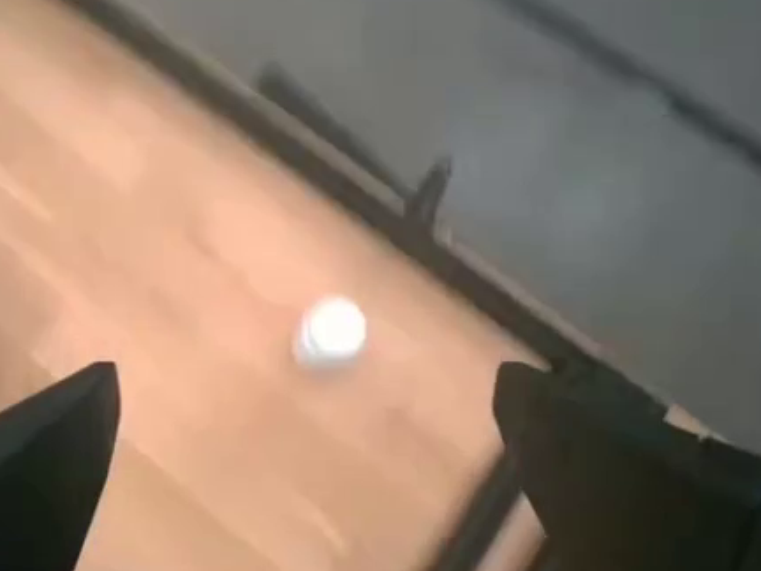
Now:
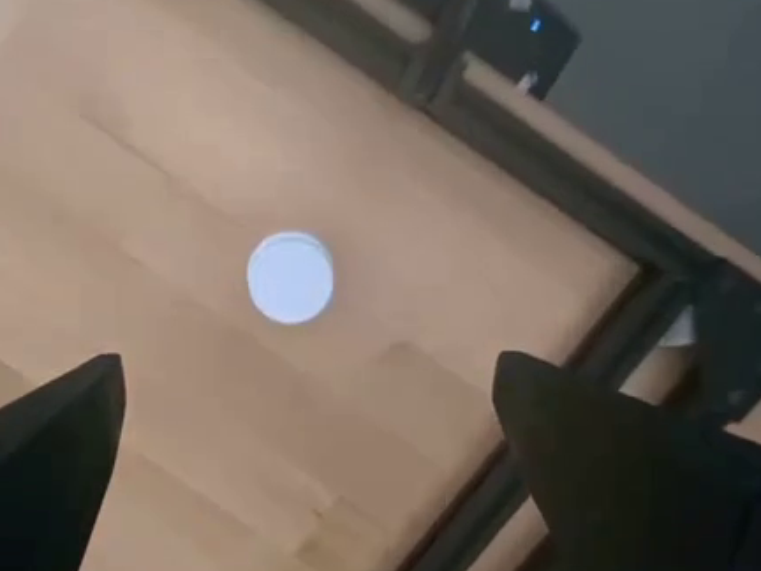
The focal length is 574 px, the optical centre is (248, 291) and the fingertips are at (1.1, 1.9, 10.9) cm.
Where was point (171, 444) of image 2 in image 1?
[215, 483]
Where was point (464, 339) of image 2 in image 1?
[444, 408]
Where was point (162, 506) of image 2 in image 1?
[200, 542]
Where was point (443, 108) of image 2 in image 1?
[424, 254]
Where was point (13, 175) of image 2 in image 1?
[121, 264]
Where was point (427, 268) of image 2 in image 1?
[416, 355]
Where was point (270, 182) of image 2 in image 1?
[307, 288]
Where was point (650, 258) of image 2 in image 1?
[562, 357]
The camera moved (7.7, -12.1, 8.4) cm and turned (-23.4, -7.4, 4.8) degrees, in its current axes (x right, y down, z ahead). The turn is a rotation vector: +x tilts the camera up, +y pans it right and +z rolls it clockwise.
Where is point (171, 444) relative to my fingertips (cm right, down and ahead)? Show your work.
In image 1: (215, 483)
Lens distortion: small
Corrected for the turn = (215, 483) rotated by (23.4, 7.4, -4.8) degrees = (296, 241)
Disparity in y = 241 - 444 = -203 px
Pixels from centre = 241 - 291 = -50 px
Depth = (focal length × move down - pixels from centre × move ahead) / disparity = (574 × (-12.1) - (-50) × 8.4) / (-203) = (-6945.4 - (-420)) / (-203) = -6525.4 / (-203) = 32.1 cm
Right of the camera = (x - centre x) × depth / focal length = (171 - 248) × 32.1 / 574 = -4.3 cm
Down from the camera = (y - centre y) × depth / focal length = (444 - 291) × 32.1 / 574 = 8.6 cm
From the fingertips = (right, down, depth) - fingertips = (-4.3, 8.6, 32.1) - (1.1, 1.9, 10.9) = (-5.4, 6.7, 21.2) cm
Would the fingertips close on that exact spot? no
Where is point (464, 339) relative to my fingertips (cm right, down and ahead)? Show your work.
In image 1: (444, 408)
Lens distortion: small
Corrected for the turn = (444, 408) rotated by (23.4, 7.4, -4.8) degrees = (533, 149)
Disparity in y = 149 - 339 = -190 px
Pixels from centre = 149 - 291 = -142 px
Depth = (focal length × move down - pixels from centre × move ahead) / disparity = (574 × (-12.1) - (-142) × 8.4) / (-190) = (-6945.4 - (-1192.8)) / (-190) = -5752.6 / (-190) = 30.3 cm
Right of the camera = (x - centre x) × depth / focal length = (464 - 248) × 30.3 / 574 = 11.4 cm
Down from the camera = (y - centre y) × depth / focal length = (339 - 291) × 30.3 / 574 = 2.5 cm
From the fingertips = (right, down, depth) - fingertips = (11.4, 2.5, 30.3) - (1.1, 1.9, 10.9) = (10.3, 0.6, 19.4) cm
Would the fingertips close on that exact spot? no
